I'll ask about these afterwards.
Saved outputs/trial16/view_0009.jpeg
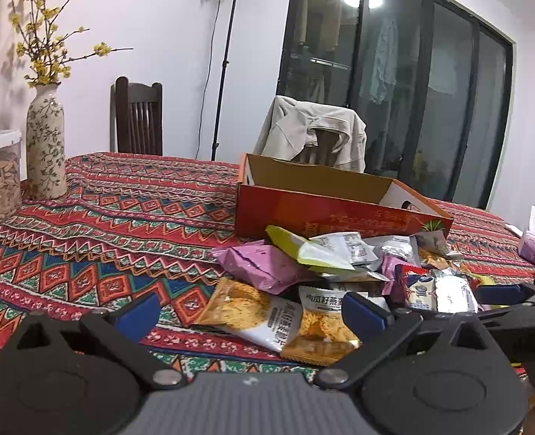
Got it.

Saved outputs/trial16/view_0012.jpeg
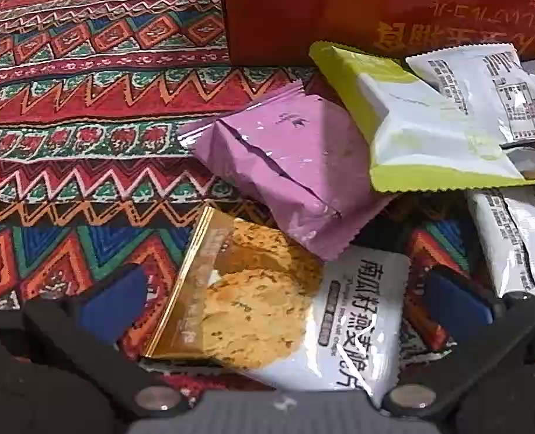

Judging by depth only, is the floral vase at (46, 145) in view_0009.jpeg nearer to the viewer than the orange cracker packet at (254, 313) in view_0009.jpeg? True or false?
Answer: False
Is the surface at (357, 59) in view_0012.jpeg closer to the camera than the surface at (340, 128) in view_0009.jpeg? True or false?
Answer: True
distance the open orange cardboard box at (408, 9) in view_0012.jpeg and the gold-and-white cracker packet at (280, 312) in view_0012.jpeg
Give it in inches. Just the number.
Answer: 7.2
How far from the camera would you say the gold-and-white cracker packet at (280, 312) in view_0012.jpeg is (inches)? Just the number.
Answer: 5.6
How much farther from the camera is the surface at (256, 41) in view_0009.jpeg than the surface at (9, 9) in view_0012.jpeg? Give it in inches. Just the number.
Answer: 52.5
